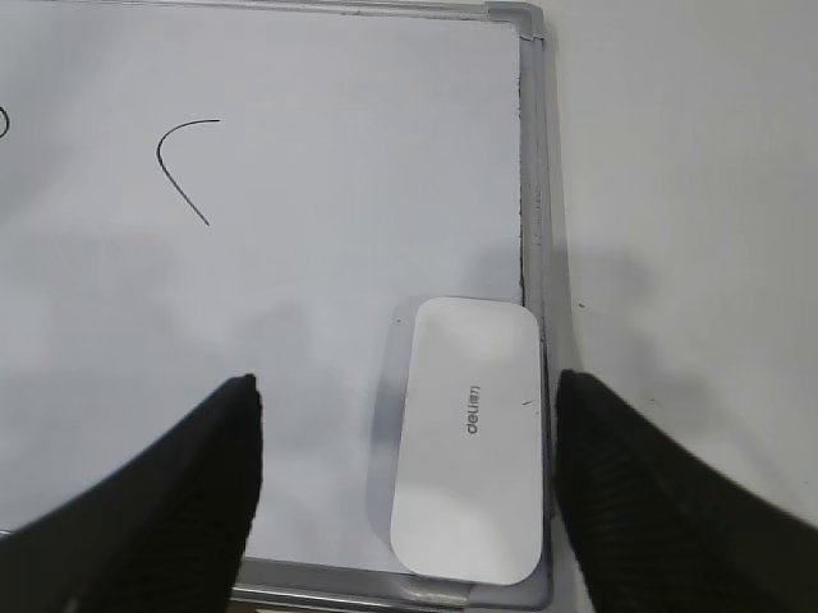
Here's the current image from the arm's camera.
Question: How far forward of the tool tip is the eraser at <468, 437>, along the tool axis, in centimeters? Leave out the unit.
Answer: 11.7

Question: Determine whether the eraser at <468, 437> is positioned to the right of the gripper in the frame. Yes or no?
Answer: yes

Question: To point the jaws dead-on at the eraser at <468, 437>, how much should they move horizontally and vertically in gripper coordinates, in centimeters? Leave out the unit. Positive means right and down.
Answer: (2.9, 9.8)

